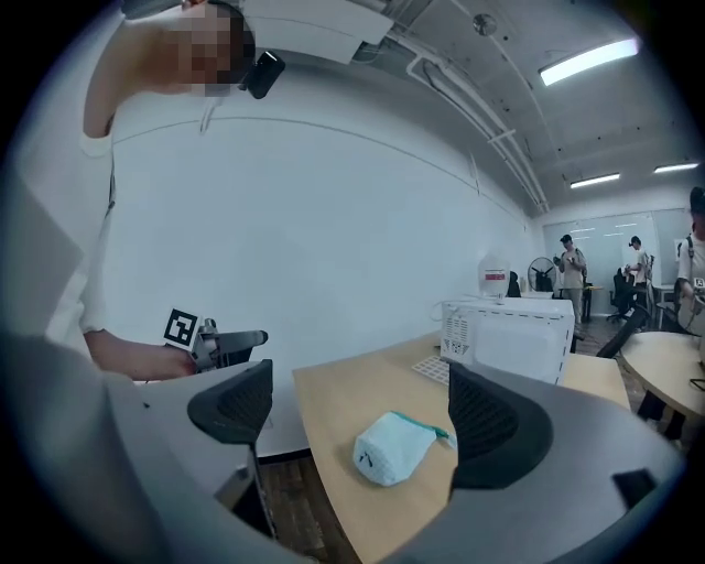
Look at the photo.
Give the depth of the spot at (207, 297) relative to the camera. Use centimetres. 62.3 centimetres
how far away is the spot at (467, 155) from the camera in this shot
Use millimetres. 1609 millimetres
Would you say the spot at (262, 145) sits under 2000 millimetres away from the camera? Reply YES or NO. YES
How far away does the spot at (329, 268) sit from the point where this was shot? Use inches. 34.3 inches
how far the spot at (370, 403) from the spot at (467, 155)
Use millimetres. 2743 millimetres
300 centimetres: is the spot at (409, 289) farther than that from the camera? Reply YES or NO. NO
